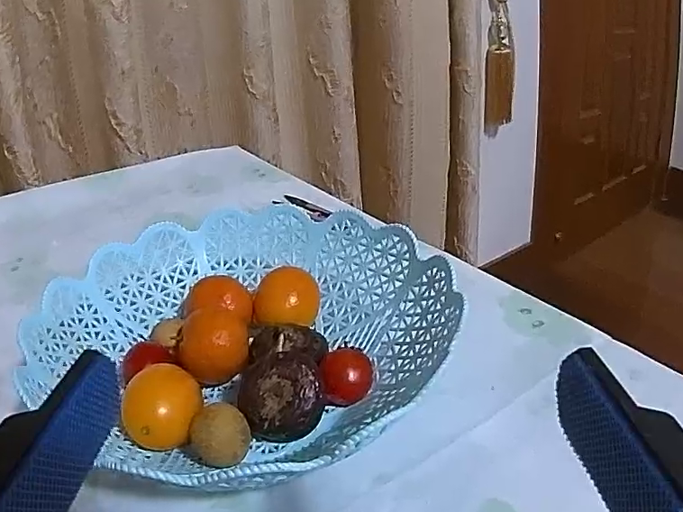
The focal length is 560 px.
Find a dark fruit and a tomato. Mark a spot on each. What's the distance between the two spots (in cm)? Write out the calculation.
Dark fruit: at (281, 397), depth ≈ 23.4 cm
Tomato: at (346, 373), depth ≈ 25.4 cm
Offset in the image plane ≈ 3.0 cm
Depth offset = 25.4 − 23.4 = 2.0 cm
Straight-line distance = √(offset in the image plane² + depth offset²) = √(3.0² + 2.0²) = 3.6 cm
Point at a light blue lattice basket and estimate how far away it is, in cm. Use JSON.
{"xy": [396, 304], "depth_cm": 29.7}
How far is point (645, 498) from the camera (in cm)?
6.7
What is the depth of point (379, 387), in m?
0.259
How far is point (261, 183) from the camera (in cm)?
55.8
